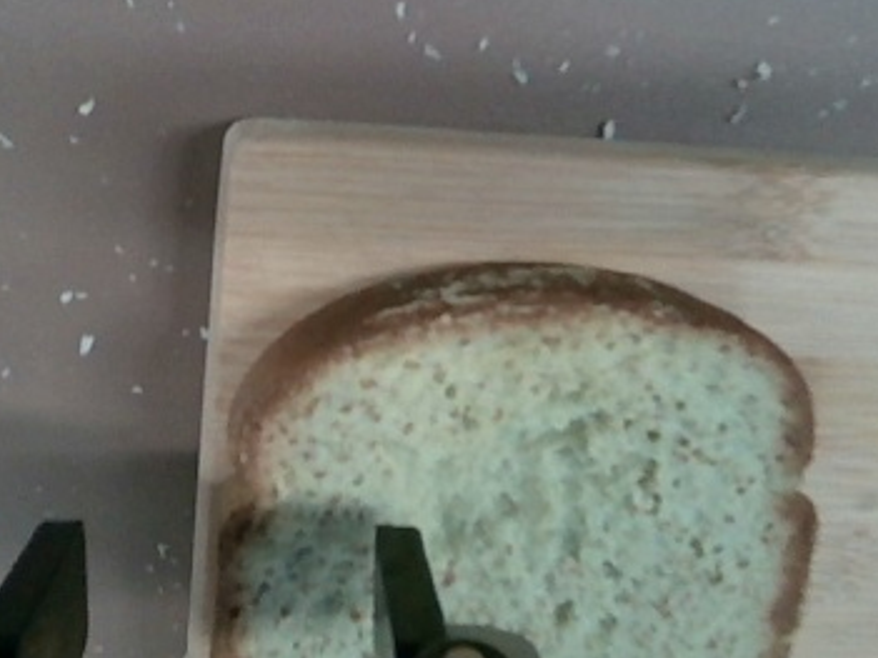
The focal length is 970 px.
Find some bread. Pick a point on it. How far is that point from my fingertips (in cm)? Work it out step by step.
Where the fingertips would meet: at (235, 579), depth: about 16.4 cm
Bread: at (589, 441), depth: about 16.8 cm
Forward = object depth - fingertip depth = 16.8 - 16.4 = 0.4 cm
Right of the fingertips: about 6.1 cm
Down from the fingertips: about -2.2 cm
Total distance = sqrt(forward^2 + right^2 + down^2) = sqrt(0.4^2 + 6.1^2 + (-2.2)^2) = 6.5 cm
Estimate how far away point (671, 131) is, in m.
0.178
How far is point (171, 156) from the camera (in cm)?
17.0
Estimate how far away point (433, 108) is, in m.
0.172
